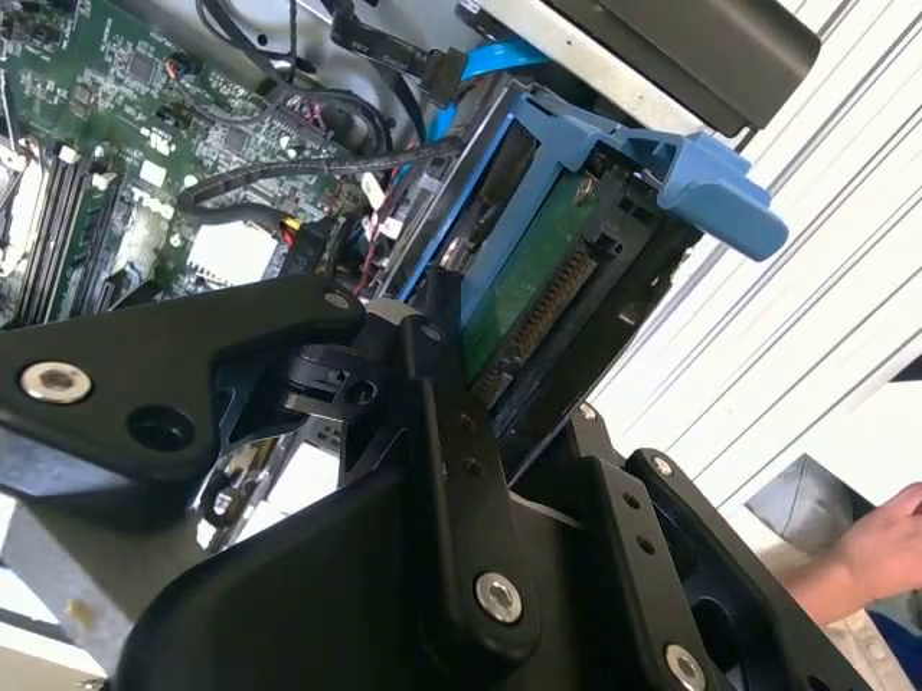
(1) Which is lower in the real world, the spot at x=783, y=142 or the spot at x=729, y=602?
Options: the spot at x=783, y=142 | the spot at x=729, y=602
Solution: the spot at x=783, y=142
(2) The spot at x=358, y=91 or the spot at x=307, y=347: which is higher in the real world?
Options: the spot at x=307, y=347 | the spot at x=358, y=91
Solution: the spot at x=307, y=347
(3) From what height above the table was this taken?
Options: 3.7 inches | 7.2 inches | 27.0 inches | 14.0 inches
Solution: 14.0 inches
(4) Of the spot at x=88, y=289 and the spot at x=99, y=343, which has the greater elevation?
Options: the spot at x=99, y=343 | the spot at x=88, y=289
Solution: the spot at x=99, y=343
